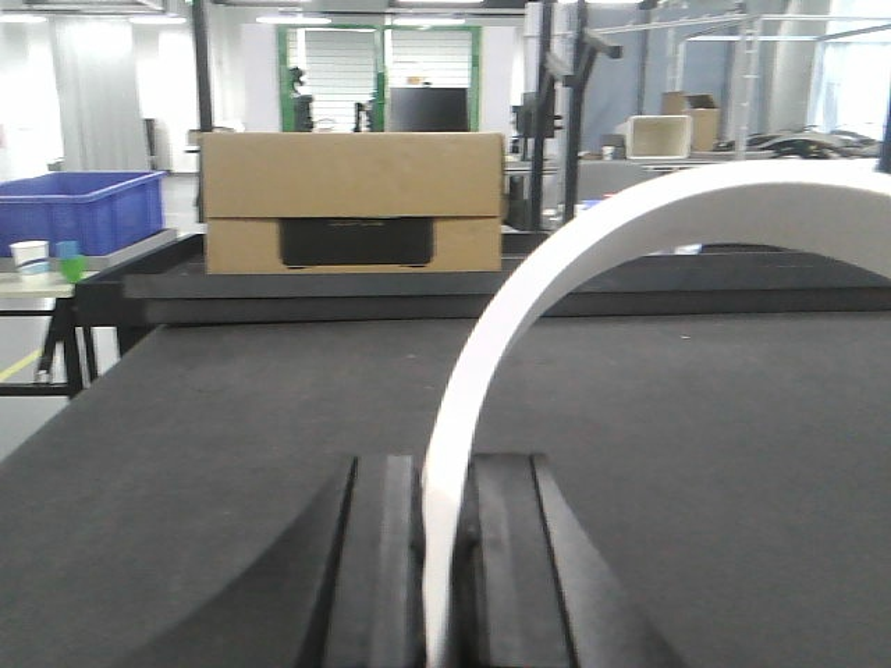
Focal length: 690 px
Suppose the blue bin @ (98, 209) moved straight down the image without any sideways drift. Would it end up in the left half of the frame?
Answer: yes
Suppose you stand behind the camera facing the same way. Which shoulder, right or left, is the cardboard box @ (298, 202) farther from?
Answer: right
